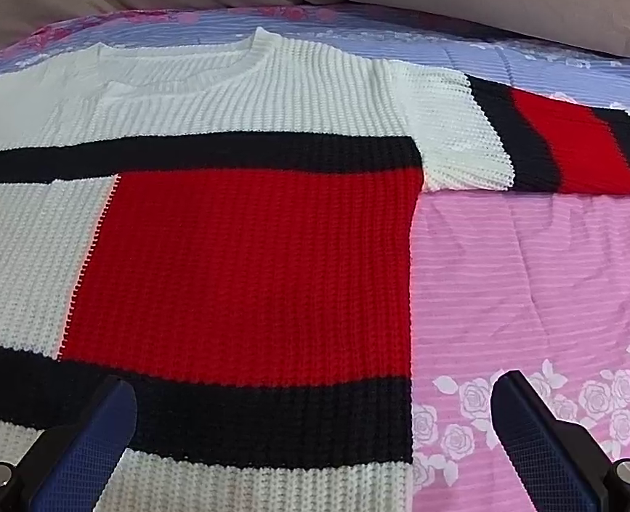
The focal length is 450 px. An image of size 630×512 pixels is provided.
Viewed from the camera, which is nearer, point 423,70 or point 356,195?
point 356,195

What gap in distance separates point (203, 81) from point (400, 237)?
228 mm

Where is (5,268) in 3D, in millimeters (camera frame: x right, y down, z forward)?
(-193, 7, 238)

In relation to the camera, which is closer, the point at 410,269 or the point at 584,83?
the point at 410,269

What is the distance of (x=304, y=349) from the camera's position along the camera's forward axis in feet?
0.696

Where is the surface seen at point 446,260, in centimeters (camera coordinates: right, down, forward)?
(7.5, 0.2, 25.2)

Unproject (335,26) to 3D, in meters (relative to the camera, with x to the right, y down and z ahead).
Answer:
(0.026, -0.289, 0.524)

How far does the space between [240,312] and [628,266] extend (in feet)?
0.826

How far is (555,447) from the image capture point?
0.262 feet

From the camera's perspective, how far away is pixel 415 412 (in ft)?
0.660

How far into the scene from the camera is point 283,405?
0.196 m

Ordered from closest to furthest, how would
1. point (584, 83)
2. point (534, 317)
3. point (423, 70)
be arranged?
point (534, 317) < point (423, 70) < point (584, 83)

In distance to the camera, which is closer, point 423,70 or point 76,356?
point 76,356

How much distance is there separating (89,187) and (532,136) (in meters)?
0.330

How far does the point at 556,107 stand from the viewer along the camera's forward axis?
35.7 cm

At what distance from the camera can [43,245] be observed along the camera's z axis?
248mm

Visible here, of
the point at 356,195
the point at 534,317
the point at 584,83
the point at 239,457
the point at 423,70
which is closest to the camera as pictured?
the point at 239,457

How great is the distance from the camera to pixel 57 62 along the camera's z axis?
404 millimetres

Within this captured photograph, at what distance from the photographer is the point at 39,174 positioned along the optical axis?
0.291 metres

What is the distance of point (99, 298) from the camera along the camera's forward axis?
0.747 feet

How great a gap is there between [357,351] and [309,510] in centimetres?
7.7

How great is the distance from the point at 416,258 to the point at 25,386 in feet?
0.733

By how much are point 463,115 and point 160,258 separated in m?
0.246
